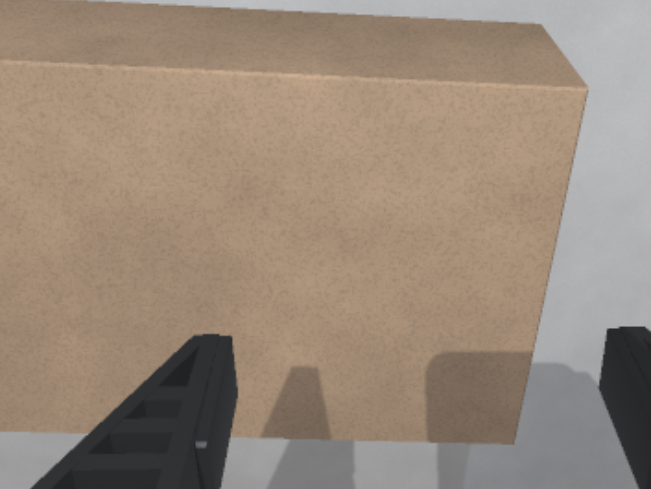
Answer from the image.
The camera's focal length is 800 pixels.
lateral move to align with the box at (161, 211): left: 69 mm
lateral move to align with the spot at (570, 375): right: 82 mm
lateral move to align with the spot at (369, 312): left: 7 mm
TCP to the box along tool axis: 88 mm
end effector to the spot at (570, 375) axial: 154 mm
